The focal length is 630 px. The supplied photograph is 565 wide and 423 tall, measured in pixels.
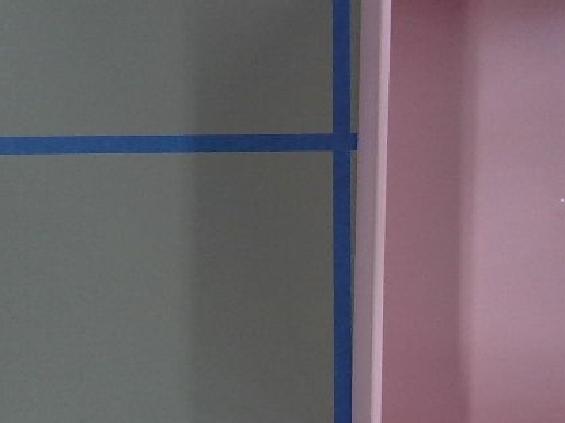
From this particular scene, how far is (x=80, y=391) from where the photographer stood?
0.349m

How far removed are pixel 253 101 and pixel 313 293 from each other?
0.114m

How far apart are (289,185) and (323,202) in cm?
2.2

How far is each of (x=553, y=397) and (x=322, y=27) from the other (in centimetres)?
24.6

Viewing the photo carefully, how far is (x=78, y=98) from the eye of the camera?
35.7 cm

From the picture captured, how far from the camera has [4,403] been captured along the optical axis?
0.346 meters

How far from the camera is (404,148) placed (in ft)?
1.189

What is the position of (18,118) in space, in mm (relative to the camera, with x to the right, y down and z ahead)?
(-150, -53, 354)

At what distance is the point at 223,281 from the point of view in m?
0.357

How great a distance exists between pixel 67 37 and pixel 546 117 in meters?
0.272

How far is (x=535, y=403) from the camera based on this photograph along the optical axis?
14.17 inches

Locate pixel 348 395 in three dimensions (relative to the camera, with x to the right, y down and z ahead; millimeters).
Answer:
(38, 105, 357)

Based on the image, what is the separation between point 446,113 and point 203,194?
14.3cm

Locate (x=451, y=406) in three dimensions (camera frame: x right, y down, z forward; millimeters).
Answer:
(95, 110, 357)

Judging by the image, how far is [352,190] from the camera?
363 mm

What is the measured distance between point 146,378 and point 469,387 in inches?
7.21

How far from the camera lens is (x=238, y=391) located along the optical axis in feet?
1.162

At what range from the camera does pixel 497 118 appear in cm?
36.5
